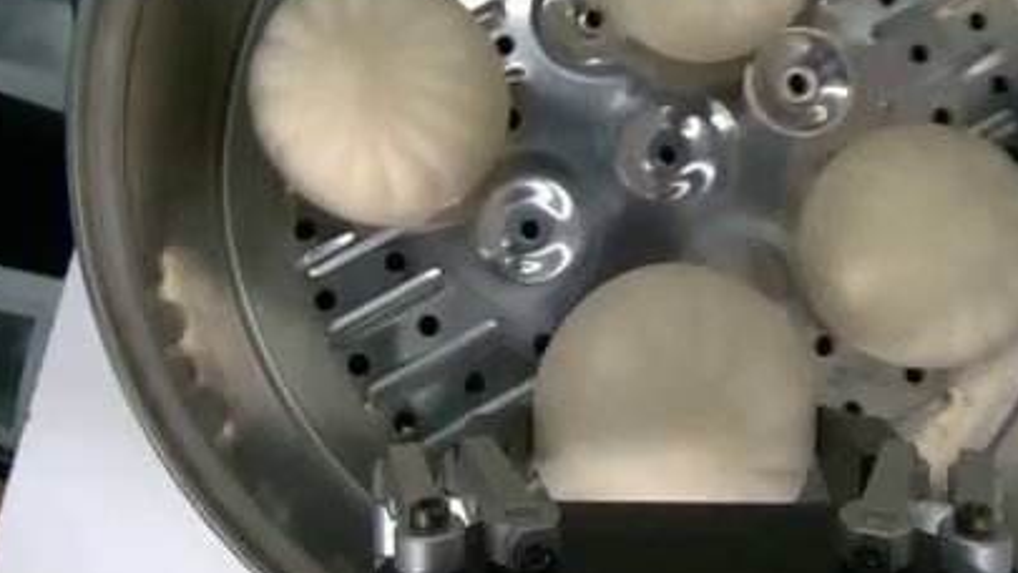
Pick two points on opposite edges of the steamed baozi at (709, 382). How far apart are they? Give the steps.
Real size ≈ 7.7 cm
Endpoints: (539, 382), (815, 382)
Size in pixels = 815 − 539 = 276 px
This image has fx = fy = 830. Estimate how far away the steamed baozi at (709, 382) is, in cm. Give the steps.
Depth = focal length × real size / size in pixels = 830 × 7.7 / 276 = 23.2 cm
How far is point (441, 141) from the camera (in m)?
0.231
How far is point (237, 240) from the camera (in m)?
0.258
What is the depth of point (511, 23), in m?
0.274
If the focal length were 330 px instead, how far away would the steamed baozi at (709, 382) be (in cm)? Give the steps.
Depth = focal length × real size / size in pixels = 330 × 7.7 / 276 = 9.2 cm
